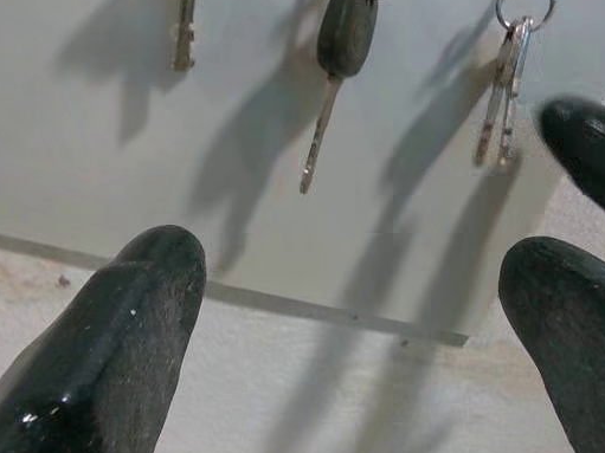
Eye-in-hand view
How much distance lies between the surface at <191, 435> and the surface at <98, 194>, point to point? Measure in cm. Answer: 14.7
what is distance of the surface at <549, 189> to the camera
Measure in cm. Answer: 22.0
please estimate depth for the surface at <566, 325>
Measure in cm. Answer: 7.8
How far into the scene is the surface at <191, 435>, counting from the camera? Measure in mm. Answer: 270
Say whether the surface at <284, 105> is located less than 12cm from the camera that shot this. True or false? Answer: False.
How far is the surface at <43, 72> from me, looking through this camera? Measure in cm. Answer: 18.1
